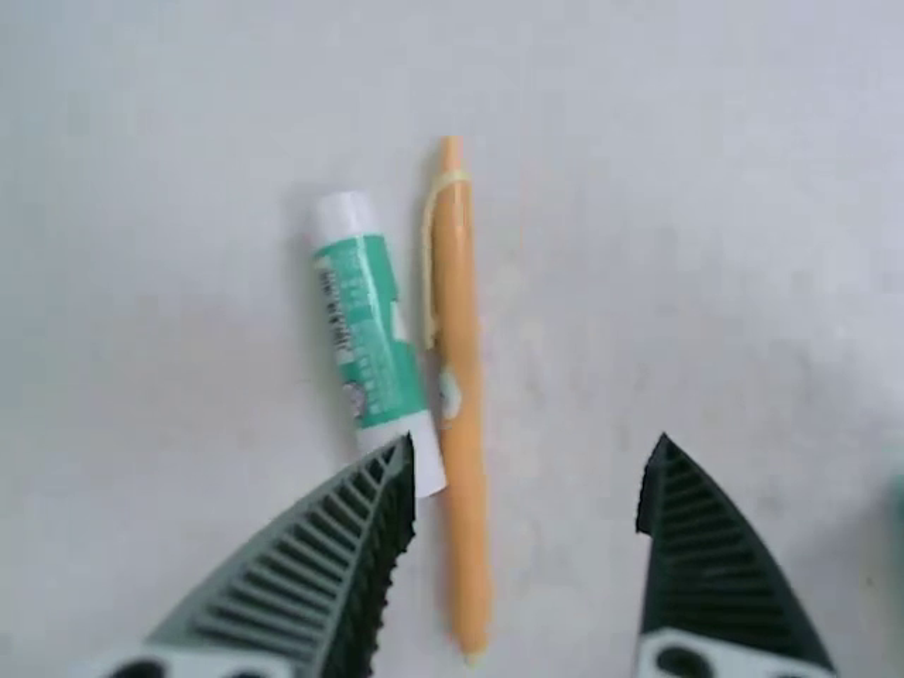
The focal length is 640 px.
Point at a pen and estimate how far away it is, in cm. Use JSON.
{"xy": [459, 394], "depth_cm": 18.3}
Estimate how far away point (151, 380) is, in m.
0.18
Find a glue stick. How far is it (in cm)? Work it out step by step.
Location: (367, 348)
Opposite edges: (333, 357), (406, 339)
Size in the image = √((406 - 333)² + (357 - 339)²) = 75 px
Real size ≈ 2.0 cm
Distance = focal length · real size / size in the image = 640 · 2.0 / 75 = 17.1 cm
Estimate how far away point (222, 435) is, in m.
0.18
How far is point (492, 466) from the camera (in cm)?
18.9
